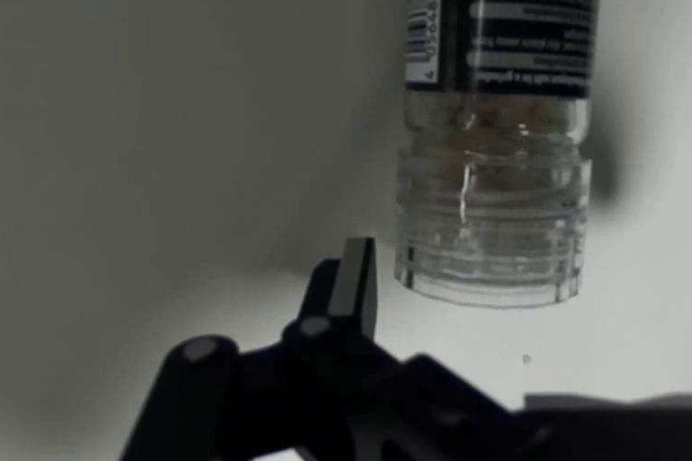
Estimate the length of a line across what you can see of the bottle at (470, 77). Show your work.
Actual size ≈ 3.7 cm
Endpoints: (405, 74), (588, 84)
Apparent size = √((588 − 405)² + (84 − 74)²) = 183 px
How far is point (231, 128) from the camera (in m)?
0.141
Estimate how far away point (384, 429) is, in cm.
8.7
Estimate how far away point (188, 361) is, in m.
0.104
